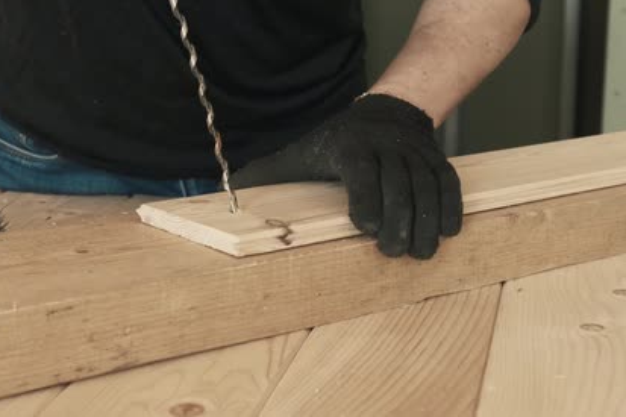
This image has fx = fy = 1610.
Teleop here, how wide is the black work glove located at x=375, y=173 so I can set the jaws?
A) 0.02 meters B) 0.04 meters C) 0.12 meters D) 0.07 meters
C) 0.12 meters
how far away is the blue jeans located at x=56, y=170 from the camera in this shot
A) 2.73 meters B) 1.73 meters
B) 1.73 meters
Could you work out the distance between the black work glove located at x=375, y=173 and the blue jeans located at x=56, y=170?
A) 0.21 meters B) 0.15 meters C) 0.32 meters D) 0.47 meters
D) 0.47 meters
